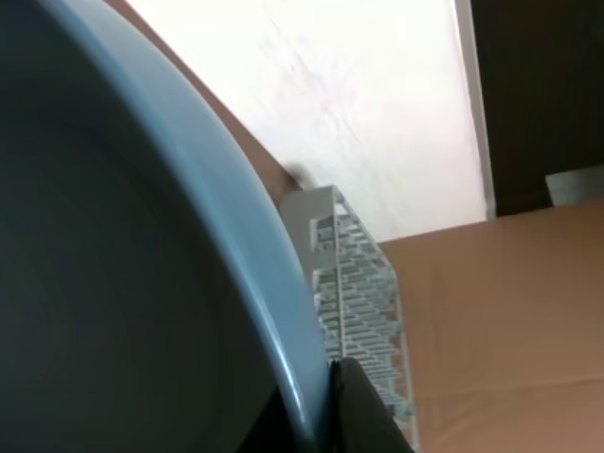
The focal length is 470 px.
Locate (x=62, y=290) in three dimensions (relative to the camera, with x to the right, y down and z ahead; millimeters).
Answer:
(-69, 18, 136)

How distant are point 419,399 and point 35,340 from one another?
1141 millimetres

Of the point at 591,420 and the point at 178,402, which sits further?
the point at 591,420

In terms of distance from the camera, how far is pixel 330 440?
0.213ft

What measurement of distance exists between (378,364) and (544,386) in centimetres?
40.4

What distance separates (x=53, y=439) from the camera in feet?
0.476

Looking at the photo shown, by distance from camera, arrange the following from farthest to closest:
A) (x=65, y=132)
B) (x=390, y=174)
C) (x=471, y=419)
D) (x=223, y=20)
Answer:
1. (x=471, y=419)
2. (x=390, y=174)
3. (x=223, y=20)
4. (x=65, y=132)

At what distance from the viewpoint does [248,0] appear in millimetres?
550

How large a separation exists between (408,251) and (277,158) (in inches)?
22.88

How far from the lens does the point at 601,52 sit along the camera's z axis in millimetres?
905

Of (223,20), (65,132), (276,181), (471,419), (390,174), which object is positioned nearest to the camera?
(65,132)

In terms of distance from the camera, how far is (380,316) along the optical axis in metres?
1.062

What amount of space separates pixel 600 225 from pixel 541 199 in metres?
0.155

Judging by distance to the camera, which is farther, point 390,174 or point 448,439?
point 448,439

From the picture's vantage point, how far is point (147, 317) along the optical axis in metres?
0.128

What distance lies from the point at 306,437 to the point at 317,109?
2.375 feet

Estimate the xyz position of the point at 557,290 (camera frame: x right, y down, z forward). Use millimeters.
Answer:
(627, 157, 1121)

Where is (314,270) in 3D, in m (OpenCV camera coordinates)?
(0.022, 0.072, 0.775)

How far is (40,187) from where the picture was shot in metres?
0.127

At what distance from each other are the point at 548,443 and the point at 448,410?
0.222m

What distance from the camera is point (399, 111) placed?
2.541ft

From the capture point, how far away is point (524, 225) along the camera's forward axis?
120.9cm

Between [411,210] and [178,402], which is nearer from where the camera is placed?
[178,402]
